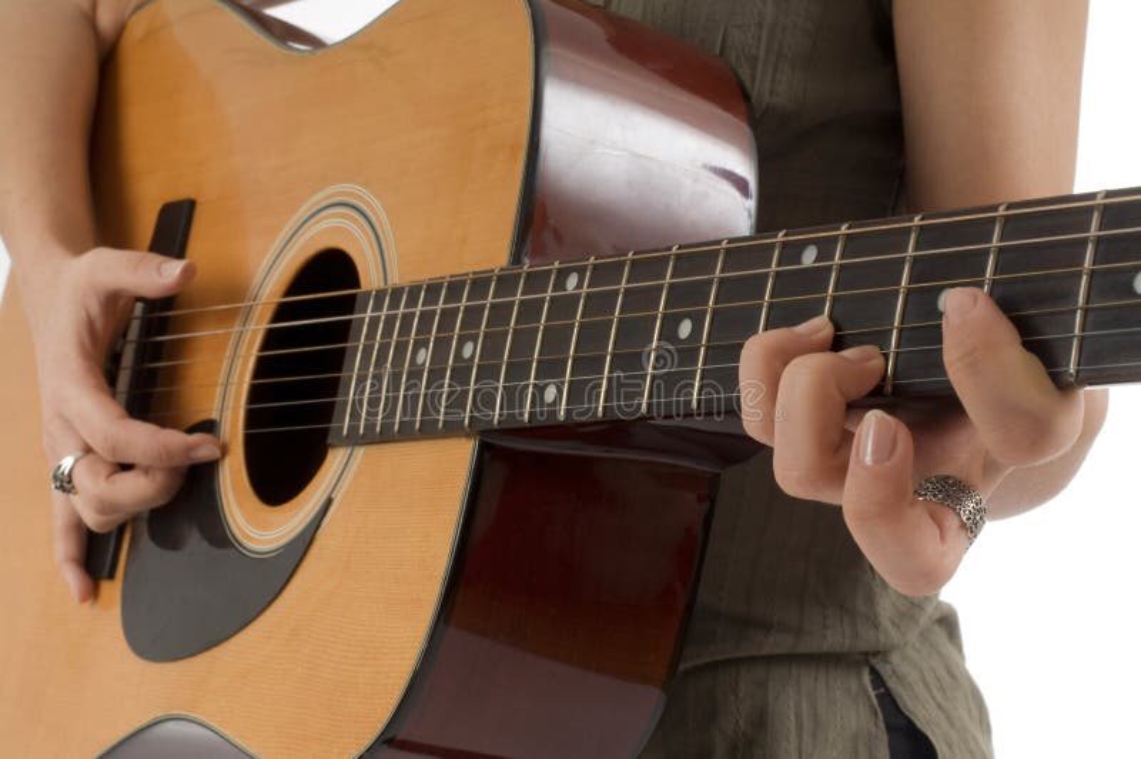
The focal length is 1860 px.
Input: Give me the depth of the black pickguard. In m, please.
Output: 0.681 m.
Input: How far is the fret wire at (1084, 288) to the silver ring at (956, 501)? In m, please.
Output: 0.079 m.
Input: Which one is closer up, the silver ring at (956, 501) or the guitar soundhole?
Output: The silver ring.
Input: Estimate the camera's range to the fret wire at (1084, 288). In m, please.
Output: 0.444 m.
